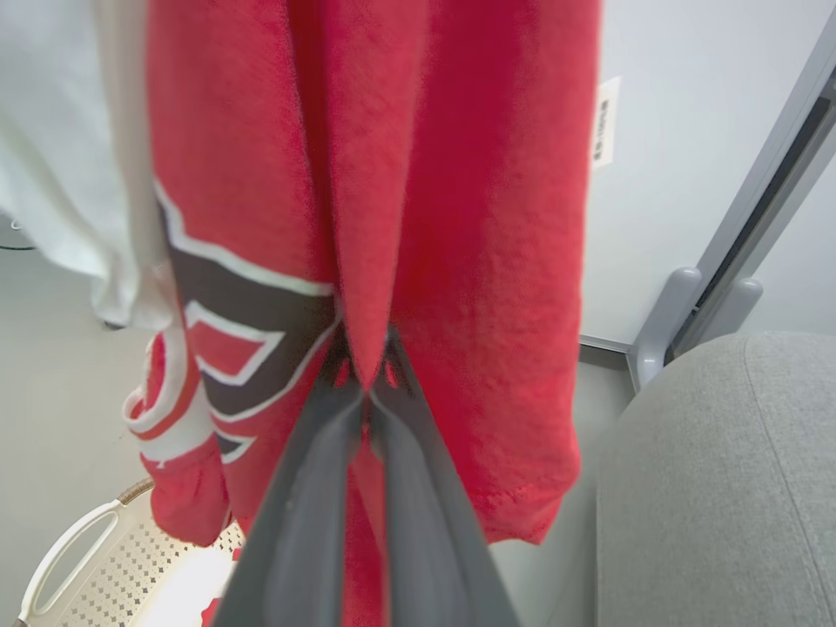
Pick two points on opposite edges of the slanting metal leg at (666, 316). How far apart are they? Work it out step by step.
Real span ≈ 19.9 cm
Edges: (633, 384), (691, 267)
Span in the image = √((691 − 633)² + (384 − 267)²) = 131 px
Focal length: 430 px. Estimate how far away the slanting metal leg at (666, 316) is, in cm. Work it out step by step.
Depth = focal length × real span / span in the image = 430 × 19.9 / 131 = 65.3 cm
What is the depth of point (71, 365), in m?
0.755
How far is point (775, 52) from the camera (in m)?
0.421
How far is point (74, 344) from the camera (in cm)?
79.6
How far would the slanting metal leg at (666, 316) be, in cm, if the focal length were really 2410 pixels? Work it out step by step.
Depth = focal length × real span / span in the image = 2410 × 19.9 / 131 = 366.1 cm
